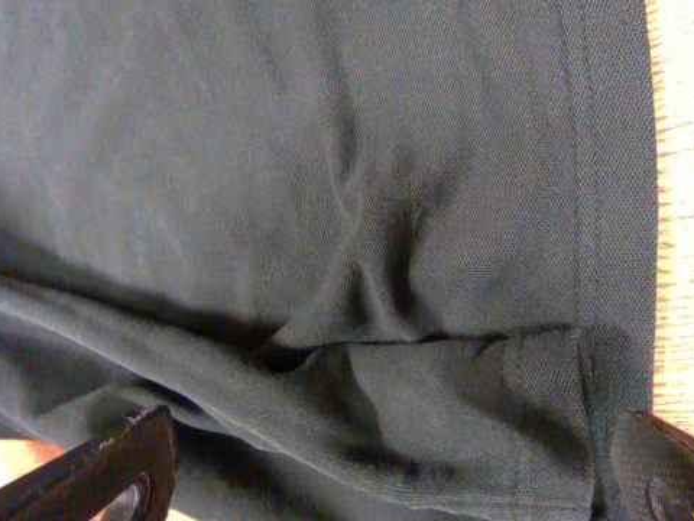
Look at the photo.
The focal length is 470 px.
### If the gripper were to line up with the fabric at [302, 207], would it shift left or right? Tell me briefly.
Going by the photo, left.

### Along the approach direction, how far must the gripper still advance to reach the fabric at [302, 207]? A rough figure will do. Tell me briefly.
Looks like 9 centimeters.

